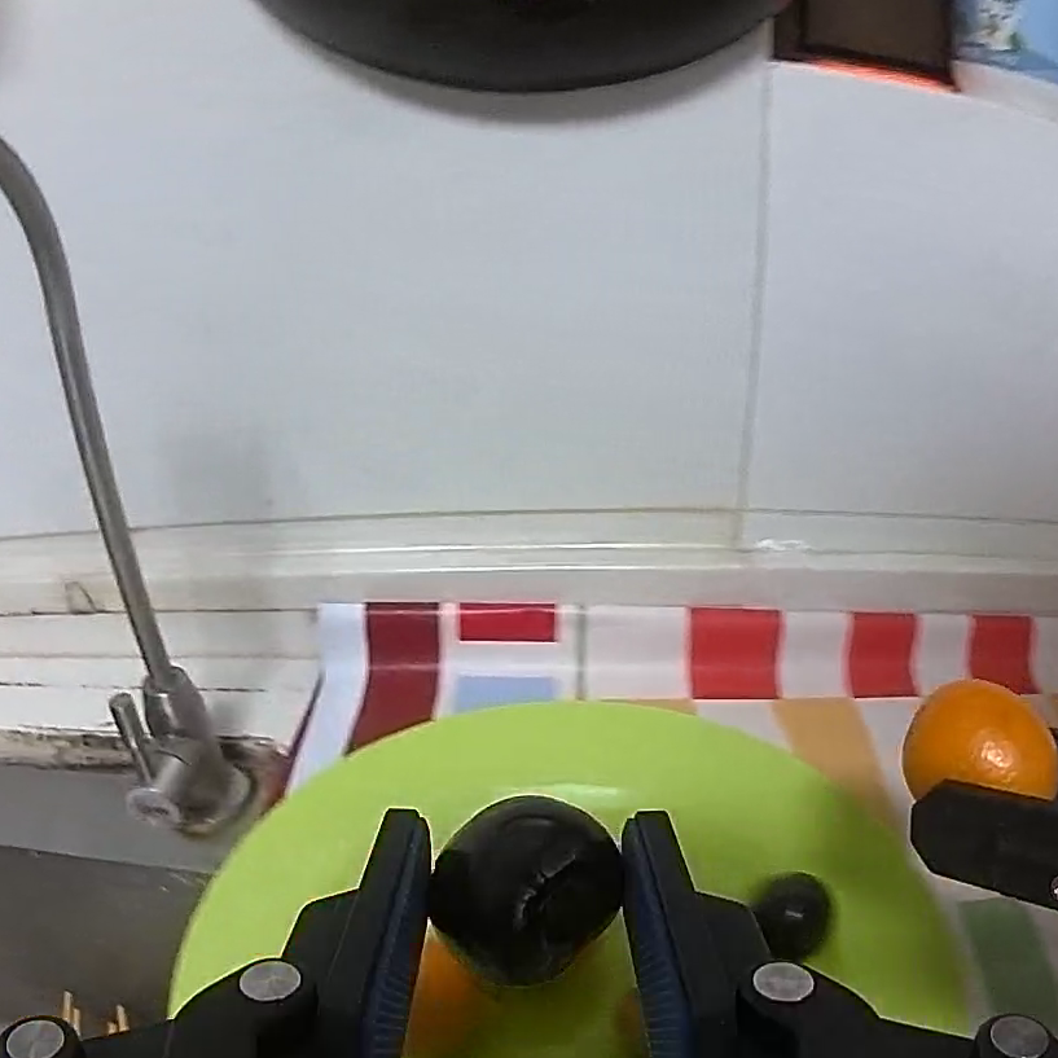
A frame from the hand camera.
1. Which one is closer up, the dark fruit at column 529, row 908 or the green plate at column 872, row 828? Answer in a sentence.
Between the dark fruit at column 529, row 908 and the green plate at column 872, row 828, the lens is nearest to the dark fruit.
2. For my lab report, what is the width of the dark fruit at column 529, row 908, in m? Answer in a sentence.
A gripper closing on the dark fruit at column 529, row 908 needs an opening of about 0.030 meters.
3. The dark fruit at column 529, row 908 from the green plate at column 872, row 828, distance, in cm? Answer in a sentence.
A string stretched from the dark fruit at column 529, row 908 to the green plate at column 872, row 828 would measure 16.8 centimeters.
